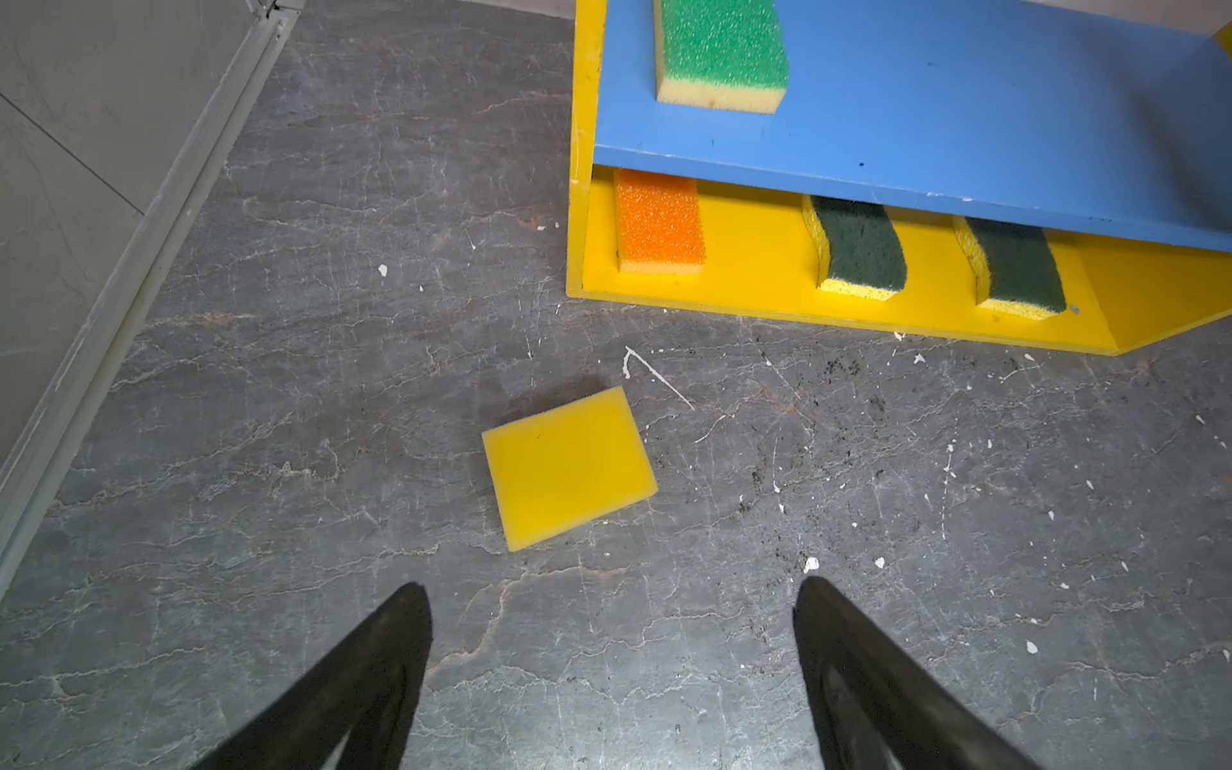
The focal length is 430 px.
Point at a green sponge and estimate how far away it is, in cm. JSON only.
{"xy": [853, 233], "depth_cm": 36.7}
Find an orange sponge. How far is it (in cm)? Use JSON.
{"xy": [661, 244], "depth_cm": 34.3}
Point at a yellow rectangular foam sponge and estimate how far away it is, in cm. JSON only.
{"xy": [566, 458], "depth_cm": 27.6}
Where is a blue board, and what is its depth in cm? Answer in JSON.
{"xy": [1007, 110], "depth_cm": 27.7}
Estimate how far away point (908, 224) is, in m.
0.411
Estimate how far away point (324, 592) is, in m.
0.260
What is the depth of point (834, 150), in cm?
24.3
